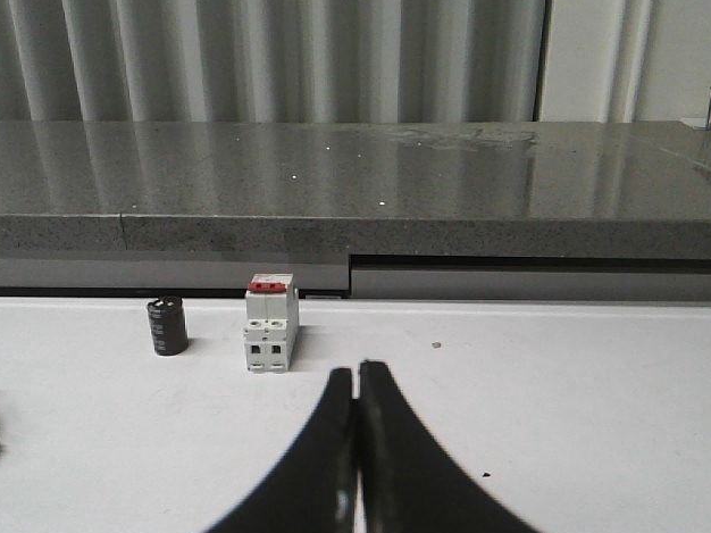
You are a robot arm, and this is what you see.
Which of pixel (351, 84) and pixel (241, 457) is at the front, depth-wise?
=> pixel (241, 457)
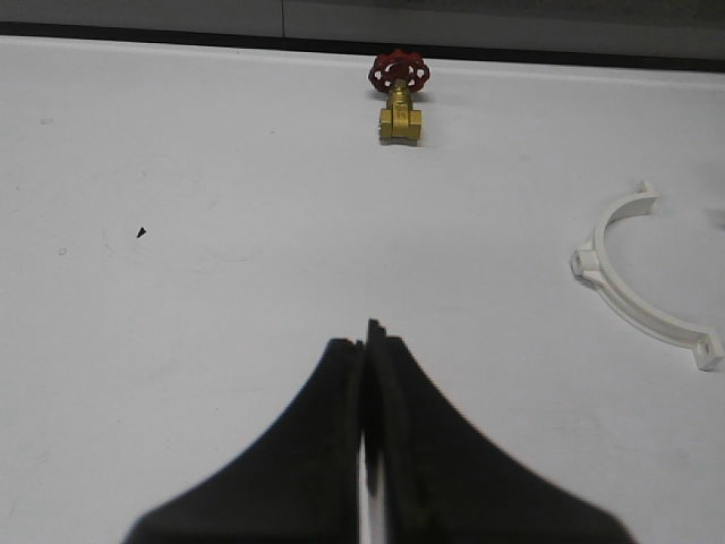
Which of pixel (664, 294) and pixel (35, 394) is at the front, depth-wise?
=> pixel (35, 394)
